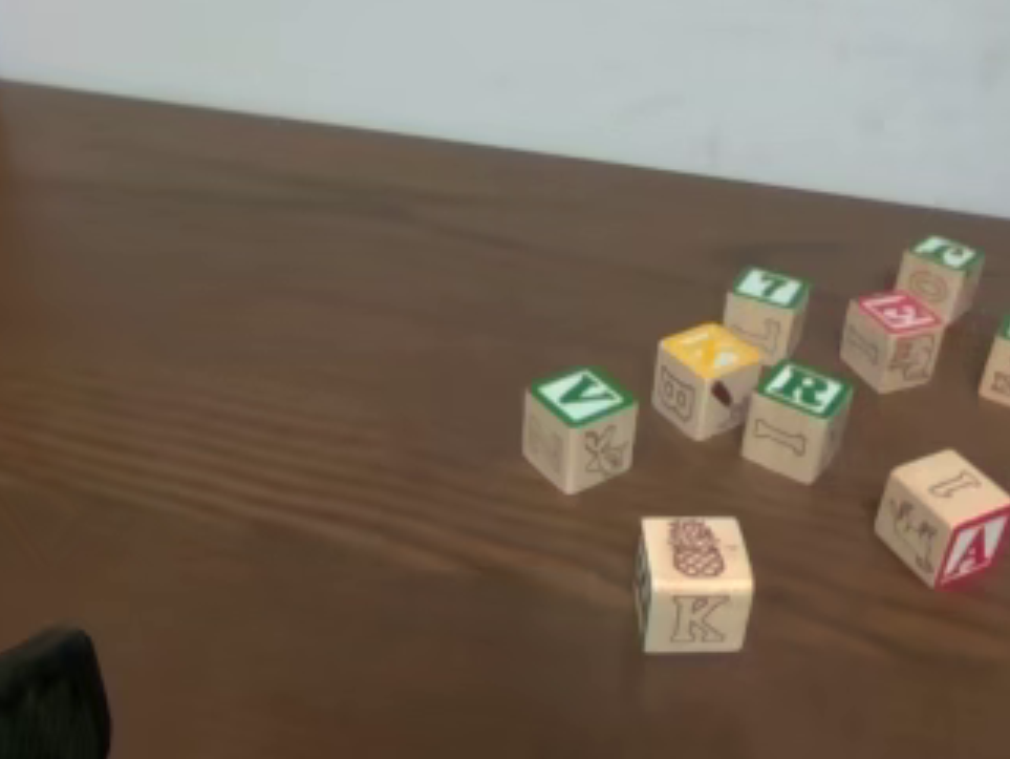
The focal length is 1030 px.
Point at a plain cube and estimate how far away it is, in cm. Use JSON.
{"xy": [696, 584], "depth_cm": 29.4}
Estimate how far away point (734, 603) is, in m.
0.296
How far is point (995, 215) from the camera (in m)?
0.600
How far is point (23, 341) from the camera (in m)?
0.426
